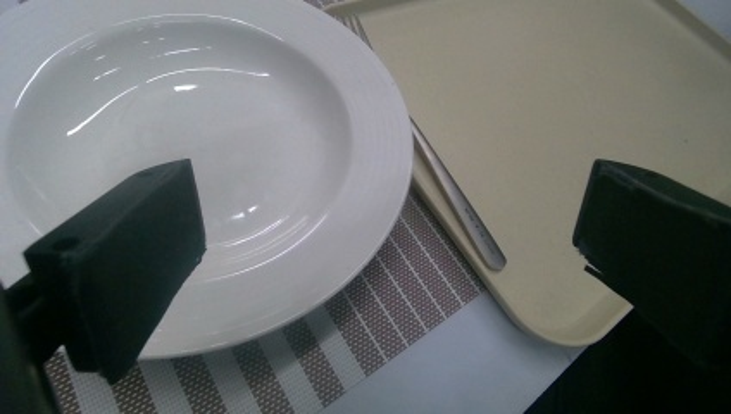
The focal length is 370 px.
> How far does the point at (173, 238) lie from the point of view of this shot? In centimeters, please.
7.5 centimeters
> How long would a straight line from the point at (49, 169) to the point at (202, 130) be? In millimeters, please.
70 millimeters
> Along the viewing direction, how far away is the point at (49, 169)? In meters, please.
0.170 meters
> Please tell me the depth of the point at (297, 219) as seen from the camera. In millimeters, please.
185 millimeters
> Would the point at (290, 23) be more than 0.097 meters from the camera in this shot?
Yep
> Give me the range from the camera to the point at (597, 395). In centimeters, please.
18.5 centimeters
